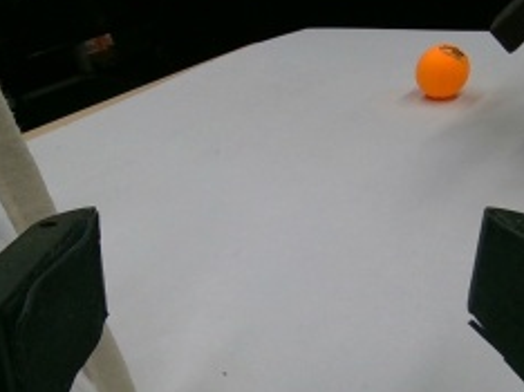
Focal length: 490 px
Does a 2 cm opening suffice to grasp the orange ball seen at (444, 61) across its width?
No
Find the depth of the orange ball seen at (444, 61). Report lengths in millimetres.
Estimated at 366 mm.
